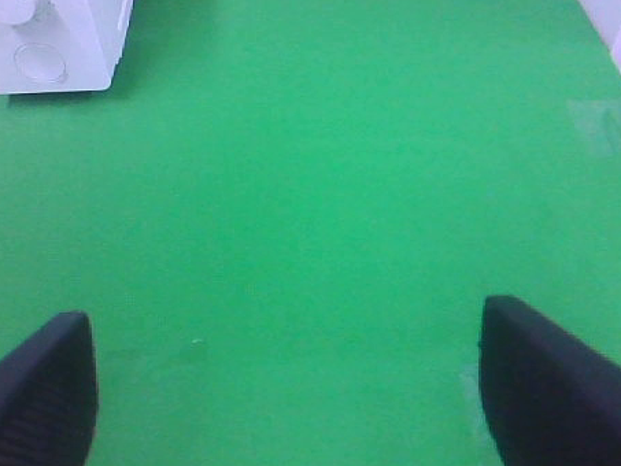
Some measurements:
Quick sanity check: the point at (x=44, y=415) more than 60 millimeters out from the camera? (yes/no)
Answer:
yes
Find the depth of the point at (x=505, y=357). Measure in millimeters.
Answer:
~115 millimeters
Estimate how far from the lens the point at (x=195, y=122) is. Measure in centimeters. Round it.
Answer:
~51 centimeters
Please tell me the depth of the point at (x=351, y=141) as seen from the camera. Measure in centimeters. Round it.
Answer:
~51 centimeters
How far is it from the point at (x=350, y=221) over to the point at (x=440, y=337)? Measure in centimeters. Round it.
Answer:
~10 centimeters
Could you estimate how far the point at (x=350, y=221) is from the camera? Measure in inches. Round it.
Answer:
~18 inches
